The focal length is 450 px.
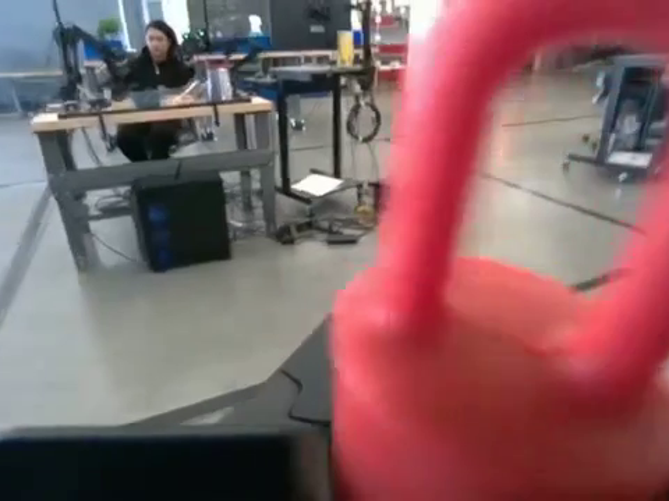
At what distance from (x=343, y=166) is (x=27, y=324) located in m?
2.485

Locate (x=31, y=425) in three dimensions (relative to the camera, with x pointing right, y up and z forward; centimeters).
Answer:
(-105.1, -60.7, 152.8)

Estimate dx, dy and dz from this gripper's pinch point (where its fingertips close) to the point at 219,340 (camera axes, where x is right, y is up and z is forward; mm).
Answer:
(-513, -374, 1861)

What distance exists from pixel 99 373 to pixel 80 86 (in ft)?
5.775

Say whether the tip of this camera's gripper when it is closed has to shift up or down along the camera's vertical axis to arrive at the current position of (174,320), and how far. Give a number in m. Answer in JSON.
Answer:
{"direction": "down", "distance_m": 0.310}

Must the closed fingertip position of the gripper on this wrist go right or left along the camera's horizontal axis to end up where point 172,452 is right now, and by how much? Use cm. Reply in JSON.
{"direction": "left", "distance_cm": 2.1}

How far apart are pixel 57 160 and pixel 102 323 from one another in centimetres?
96.3

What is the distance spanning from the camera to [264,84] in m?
2.942

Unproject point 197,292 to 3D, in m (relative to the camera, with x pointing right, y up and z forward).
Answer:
(-0.709, -0.219, 2.317)

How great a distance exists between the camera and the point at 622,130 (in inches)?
149.03

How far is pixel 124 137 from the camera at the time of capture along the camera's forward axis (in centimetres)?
249.0

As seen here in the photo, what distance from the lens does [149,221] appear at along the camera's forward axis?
7.823 ft

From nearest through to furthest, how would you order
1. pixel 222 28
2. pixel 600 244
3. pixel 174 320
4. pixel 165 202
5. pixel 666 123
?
pixel 174 320 → pixel 165 202 → pixel 600 244 → pixel 222 28 → pixel 666 123

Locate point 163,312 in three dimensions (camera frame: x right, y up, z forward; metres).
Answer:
(-0.824, -0.299, 2.159)

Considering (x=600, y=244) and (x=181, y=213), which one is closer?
(x=181, y=213)

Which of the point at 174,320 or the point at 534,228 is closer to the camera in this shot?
the point at 174,320

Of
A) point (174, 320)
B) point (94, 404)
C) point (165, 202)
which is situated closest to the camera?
point (94, 404)

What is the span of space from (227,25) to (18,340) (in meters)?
2.437

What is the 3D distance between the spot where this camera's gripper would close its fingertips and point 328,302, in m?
2.135

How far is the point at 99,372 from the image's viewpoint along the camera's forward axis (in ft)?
5.809

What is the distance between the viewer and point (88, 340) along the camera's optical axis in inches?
76.93

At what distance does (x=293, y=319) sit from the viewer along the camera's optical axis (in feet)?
6.920

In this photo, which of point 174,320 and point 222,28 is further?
point 222,28

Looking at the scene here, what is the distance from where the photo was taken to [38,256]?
2658 mm

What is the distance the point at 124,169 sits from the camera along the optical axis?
2434 millimetres

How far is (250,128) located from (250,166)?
34.2 cm

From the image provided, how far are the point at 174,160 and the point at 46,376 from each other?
1.262m
